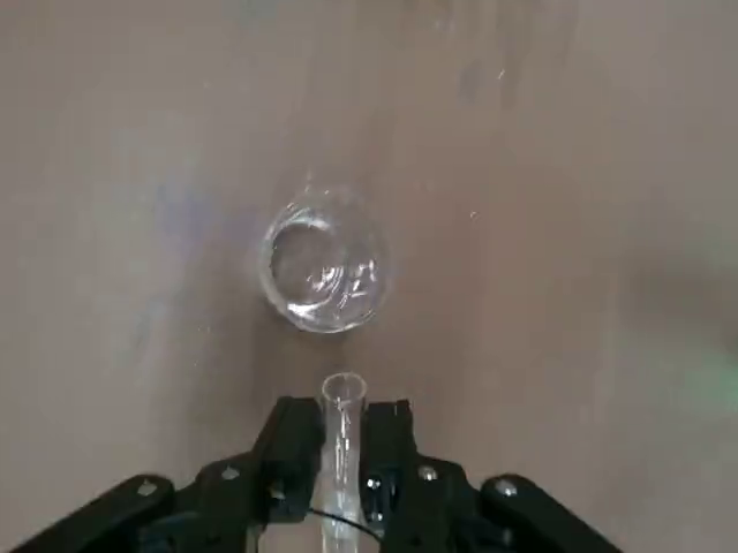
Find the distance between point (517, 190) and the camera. 39.9 cm.
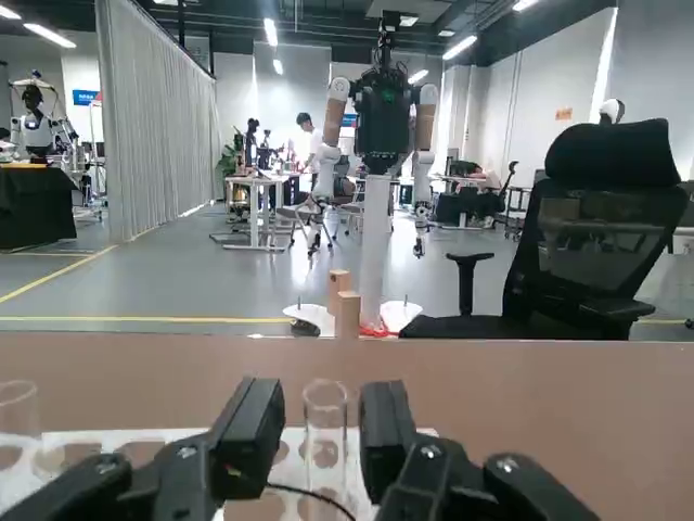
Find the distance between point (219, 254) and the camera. 415.6 cm.
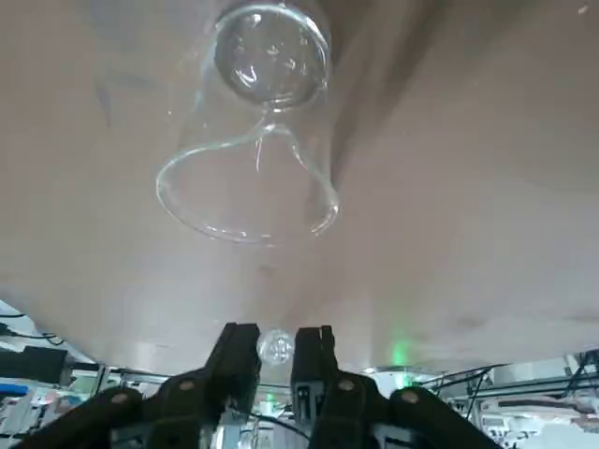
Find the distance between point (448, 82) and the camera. 20.8 cm.
